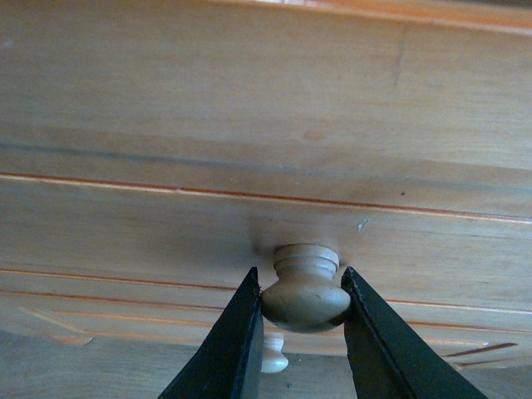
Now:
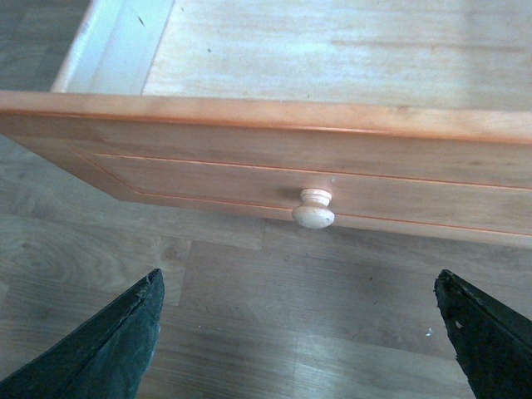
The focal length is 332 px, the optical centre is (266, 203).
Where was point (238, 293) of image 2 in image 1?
out of view
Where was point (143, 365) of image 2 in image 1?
on the gripper
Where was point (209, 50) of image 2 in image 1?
out of view
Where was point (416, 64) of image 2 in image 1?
out of view
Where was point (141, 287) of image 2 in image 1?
on the gripper
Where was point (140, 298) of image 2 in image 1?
on the gripper
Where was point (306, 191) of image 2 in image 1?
moved
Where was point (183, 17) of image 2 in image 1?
out of view
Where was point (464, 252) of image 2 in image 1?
out of view
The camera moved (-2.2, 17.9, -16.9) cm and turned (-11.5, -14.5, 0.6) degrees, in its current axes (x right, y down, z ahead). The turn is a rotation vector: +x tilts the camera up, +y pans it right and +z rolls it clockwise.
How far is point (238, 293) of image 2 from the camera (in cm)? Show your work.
In image 1: out of view, so can't triangulate
Depth: about 50.1 cm
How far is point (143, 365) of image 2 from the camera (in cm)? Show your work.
In image 1: it moves with the camera, so can't triangulate
Depth: about 8.6 cm
